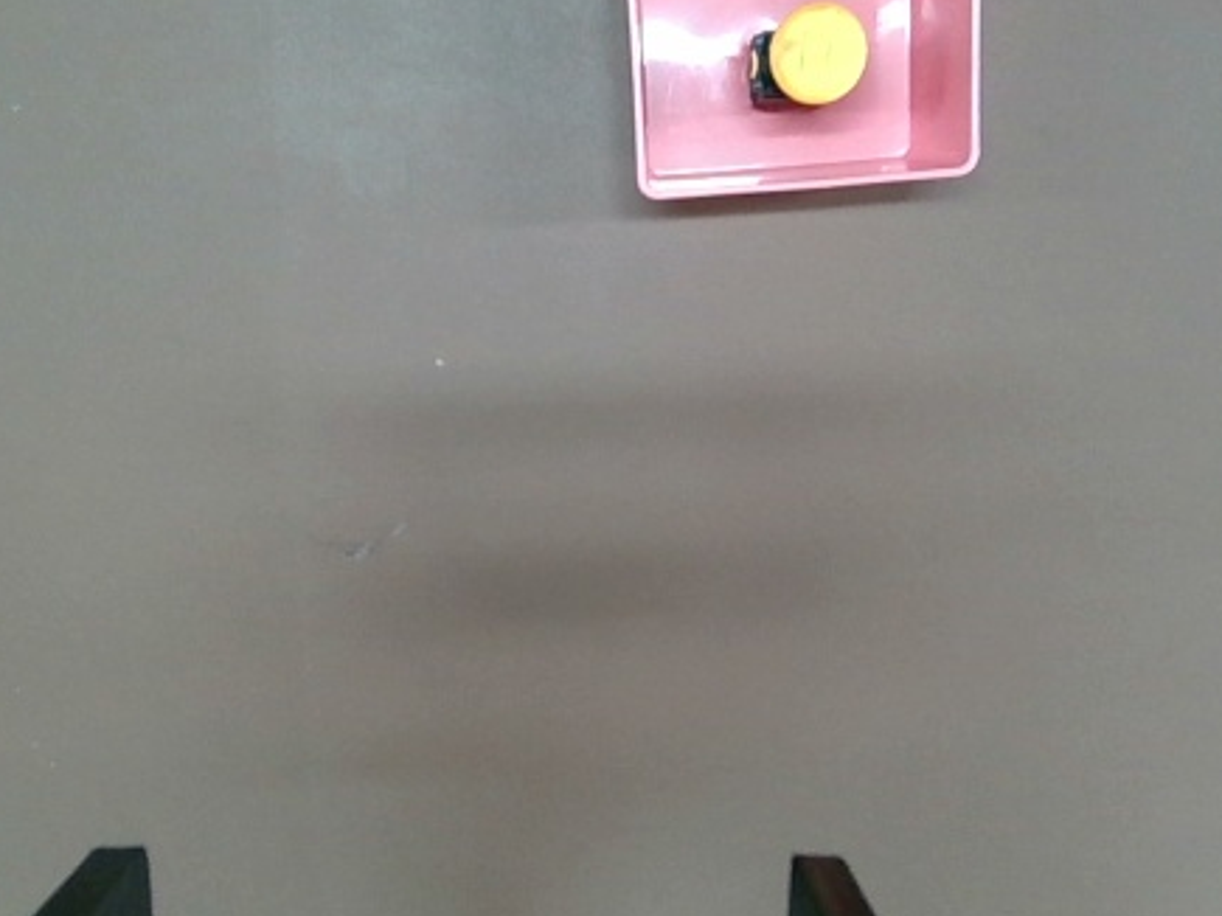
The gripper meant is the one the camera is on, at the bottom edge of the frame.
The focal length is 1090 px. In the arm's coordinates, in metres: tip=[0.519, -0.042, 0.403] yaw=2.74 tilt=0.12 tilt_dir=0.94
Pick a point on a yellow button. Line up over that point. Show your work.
Yellow button: pixel (821, 46)
Going straight down, the gripper lands at: (544, 420)
Offset right in the picture ≈ 0.116 m
Offset up in the picture ≈ 0.167 m
Picture right, in the arm's axes = (cos(yaw), sin(yaw)) = (cos(2.74), sin(2.74)) = (-0.920, 0.391)
Picture up, in the arm's axes = (-sin(yaw), cos(yaw)) = (-0.391, -0.920)
Move = offset right * picture right + offset up * picture up = 0.116 * (-0.920, 0.391) + 0.167 * (-0.391, -0.920) = (-0.172, -0.108) m
Target = tip + move = (0.519, -0.042) + (-0.172, -0.108) = (0.347, -0.150) m
Distance to move = sqrt((-0.172)^2 + (-0.108)^2) = 0.203 m
Lined up already (within 0.02 m)? 0.203 >= 0.02, so no
